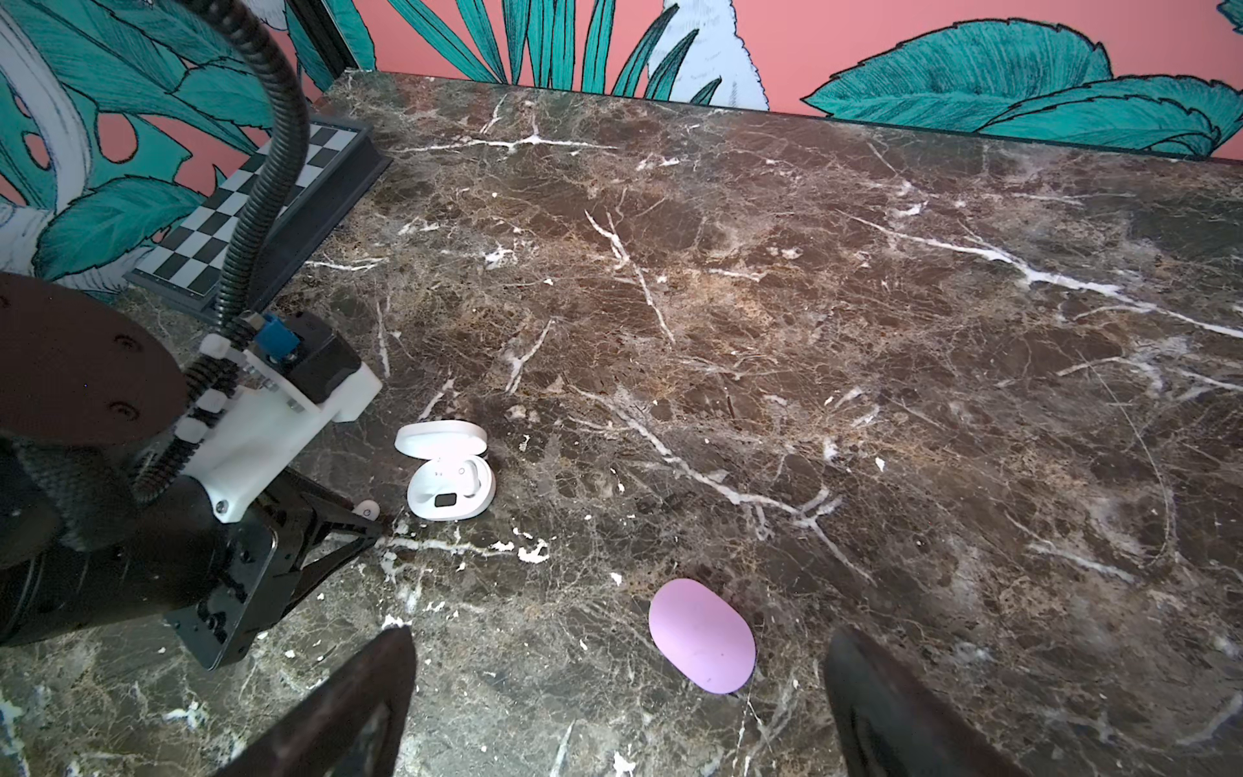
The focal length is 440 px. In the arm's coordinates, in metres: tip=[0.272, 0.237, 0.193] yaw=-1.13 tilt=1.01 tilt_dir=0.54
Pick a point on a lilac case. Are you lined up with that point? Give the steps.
Lilac case: pixel (701, 635)
Where the gripper would land if lowered straight down: (660, 666)
Error right in the picture: about 0.023 m
Error up in the picture: about 0.012 m
Picture right, in the arm's axes = (cos(yaw), sin(yaw)) = (cos(-1.13), sin(-1.13)) = (0.427, -0.904)
Picture up, in the arm's axes = (-sin(yaw), cos(yaw)) = (0.904, 0.427)
Move = error right * picture right + error up * picture up = 0.023 * (0.427, -0.904) + 0.012 * (0.904, 0.427) = (0.021, -0.016) m
New position = tip + move = (0.272, 0.237) + (0.021, -0.016) = (0.293, 0.221) m
Length of the move = sqrt(0.021^2 + (-0.016)^2) = 0.026 m
Lined up (within 0.02 m)? 0.026 >= 0.02, so no
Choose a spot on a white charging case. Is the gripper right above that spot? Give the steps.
White charging case: pixel (450, 492)
Where the gripper would land if lowered straight down: (660, 666)
Error right in the picture: about -0.134 m
Error up in the picture: about 0.096 m
Picture right, in the arm's axes = (cos(yaw), sin(yaw)) = (cos(-1.13), sin(-1.13)) = (0.427, -0.904)
Picture up, in the arm's axes = (-sin(yaw), cos(yaw)) = (0.904, 0.427)
Move = error right * picture right + error up * picture up = -0.134 * (0.427, -0.904) + 0.096 * (0.904, 0.427) = (0.030, 0.162) m
New position = tip + move = (0.272, 0.237) + (0.030, 0.162) = (0.302, 0.399) m
Length of the move = sqrt(0.030^2 + 0.162^2) = 0.165 m
Lined up (within 0.02 m)? 0.165 >= 0.02, so no
